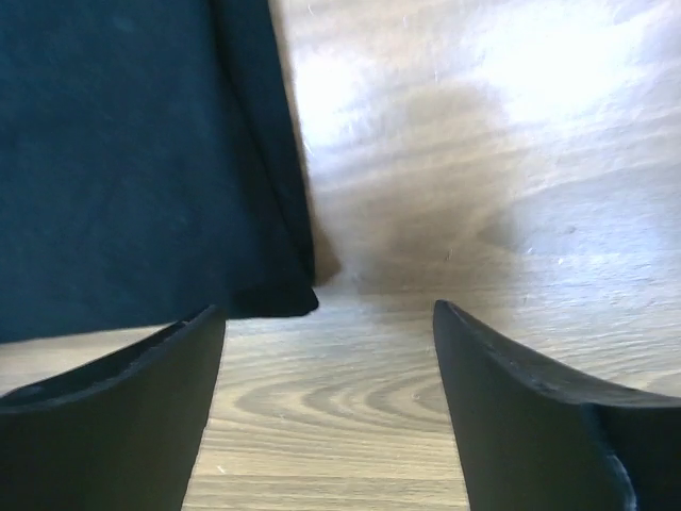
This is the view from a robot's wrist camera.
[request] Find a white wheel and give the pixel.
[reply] I don't see the white wheel anywhere in the frame.
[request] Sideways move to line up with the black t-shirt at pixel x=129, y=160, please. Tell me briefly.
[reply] Approximately 3.3 inches to the left.
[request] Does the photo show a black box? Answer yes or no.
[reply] no
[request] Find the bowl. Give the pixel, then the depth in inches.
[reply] I can't tell, because I don't see any bowl.
